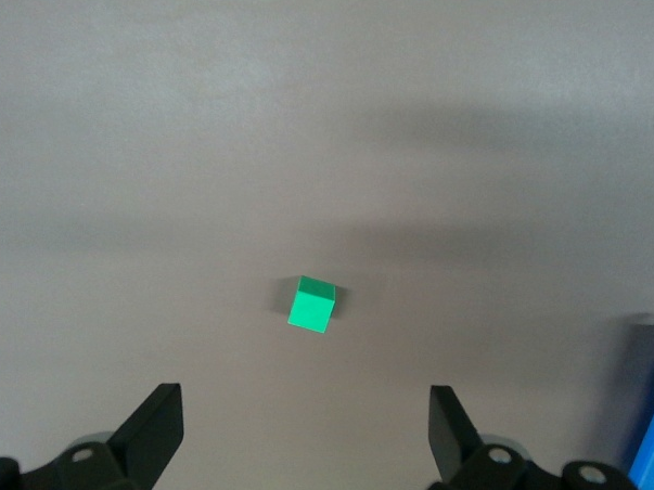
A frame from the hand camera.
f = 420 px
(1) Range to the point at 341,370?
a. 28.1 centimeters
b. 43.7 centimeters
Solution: b. 43.7 centimeters
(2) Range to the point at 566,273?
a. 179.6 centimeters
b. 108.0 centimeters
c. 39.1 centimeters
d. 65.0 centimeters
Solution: c. 39.1 centimeters
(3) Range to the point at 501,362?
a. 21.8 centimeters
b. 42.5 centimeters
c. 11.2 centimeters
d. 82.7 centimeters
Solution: b. 42.5 centimeters
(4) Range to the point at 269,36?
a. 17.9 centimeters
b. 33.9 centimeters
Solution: b. 33.9 centimeters
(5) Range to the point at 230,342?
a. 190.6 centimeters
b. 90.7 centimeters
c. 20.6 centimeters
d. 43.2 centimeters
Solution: d. 43.2 centimeters
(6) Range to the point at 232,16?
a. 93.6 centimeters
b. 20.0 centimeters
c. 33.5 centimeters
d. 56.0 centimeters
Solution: c. 33.5 centimeters
